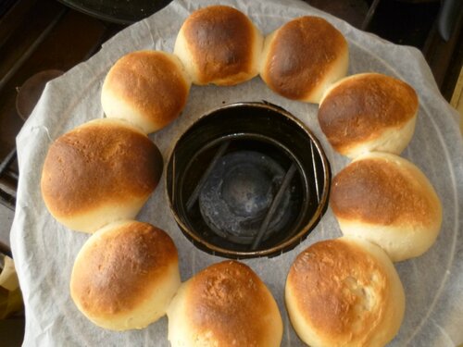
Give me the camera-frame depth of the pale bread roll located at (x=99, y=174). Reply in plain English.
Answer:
Somewhere near 0.446 meters.
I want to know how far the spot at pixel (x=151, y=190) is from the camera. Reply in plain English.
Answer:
Roughly 0.463 meters from the viewpoint.
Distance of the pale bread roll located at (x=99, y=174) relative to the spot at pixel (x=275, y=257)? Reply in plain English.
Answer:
Straight line: 0.114 meters.
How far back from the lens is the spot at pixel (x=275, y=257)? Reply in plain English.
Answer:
Maybe 0.459 meters.
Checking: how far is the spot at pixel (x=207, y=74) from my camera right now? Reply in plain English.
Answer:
Estimated at 0.489 meters.
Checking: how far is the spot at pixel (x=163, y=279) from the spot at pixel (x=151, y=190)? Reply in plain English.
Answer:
That's roughly 0.059 meters.
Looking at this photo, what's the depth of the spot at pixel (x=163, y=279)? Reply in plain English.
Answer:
I'd say 0.432 meters.
